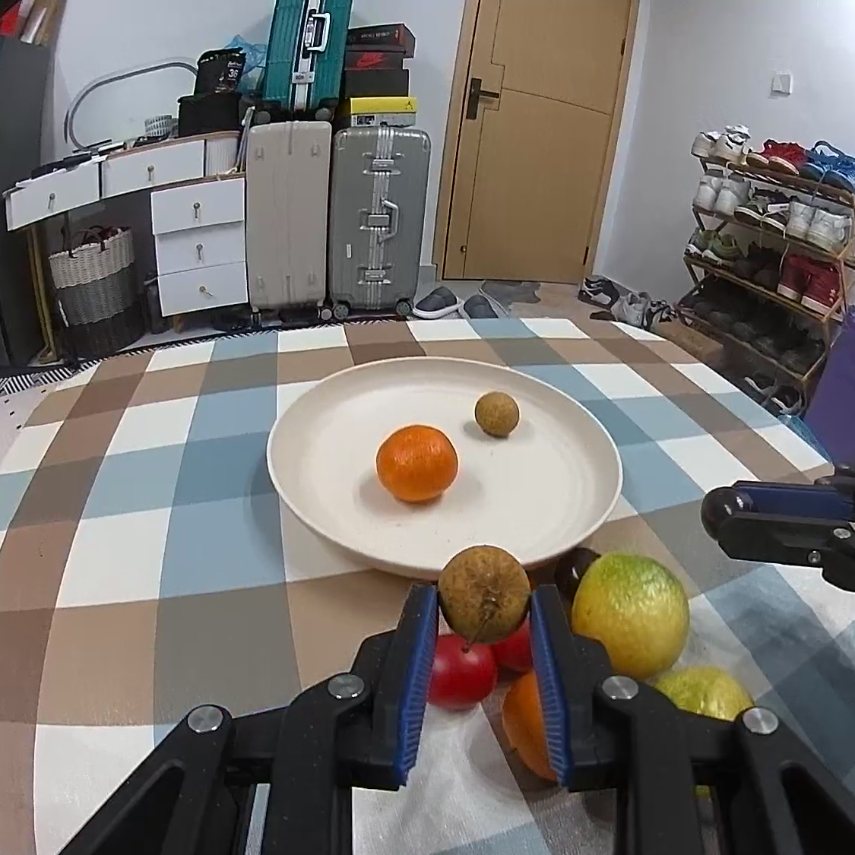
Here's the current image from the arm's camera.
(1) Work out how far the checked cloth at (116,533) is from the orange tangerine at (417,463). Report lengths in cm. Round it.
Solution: 19 centimetres
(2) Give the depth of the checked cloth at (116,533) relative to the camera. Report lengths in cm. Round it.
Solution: 22 centimetres
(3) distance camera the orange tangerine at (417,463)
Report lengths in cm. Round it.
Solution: 25 centimetres
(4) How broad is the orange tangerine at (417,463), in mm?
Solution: 45 millimetres
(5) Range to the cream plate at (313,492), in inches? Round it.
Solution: 10 inches
